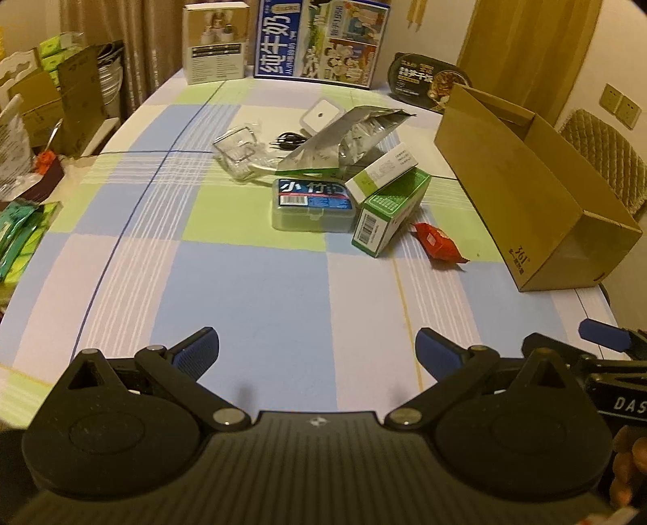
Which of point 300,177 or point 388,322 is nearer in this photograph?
point 388,322

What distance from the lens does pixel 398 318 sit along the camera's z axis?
25.2 cm

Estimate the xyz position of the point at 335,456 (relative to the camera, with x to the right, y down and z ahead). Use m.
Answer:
(0.003, 0.038, 0.048)

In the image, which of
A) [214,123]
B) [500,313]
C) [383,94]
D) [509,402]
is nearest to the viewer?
[509,402]

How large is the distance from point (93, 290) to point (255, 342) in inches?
6.39

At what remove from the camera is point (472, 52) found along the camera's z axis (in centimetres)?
61.2

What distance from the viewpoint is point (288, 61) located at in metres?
0.563

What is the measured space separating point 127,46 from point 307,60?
1.215 metres

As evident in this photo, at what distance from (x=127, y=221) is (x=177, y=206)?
0.197ft

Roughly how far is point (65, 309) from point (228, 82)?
55.9 cm

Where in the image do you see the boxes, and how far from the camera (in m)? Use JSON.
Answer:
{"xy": [390, 210], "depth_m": 0.260}

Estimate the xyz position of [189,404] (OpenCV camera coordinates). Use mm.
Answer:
(-32, 36, 63)

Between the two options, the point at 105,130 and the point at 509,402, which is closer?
the point at 509,402

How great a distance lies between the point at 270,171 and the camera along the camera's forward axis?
332mm

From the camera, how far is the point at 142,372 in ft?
0.254

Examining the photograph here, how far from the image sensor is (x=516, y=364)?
7.9 centimetres

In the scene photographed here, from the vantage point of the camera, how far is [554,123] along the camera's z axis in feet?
2.497

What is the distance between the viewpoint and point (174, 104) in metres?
0.469
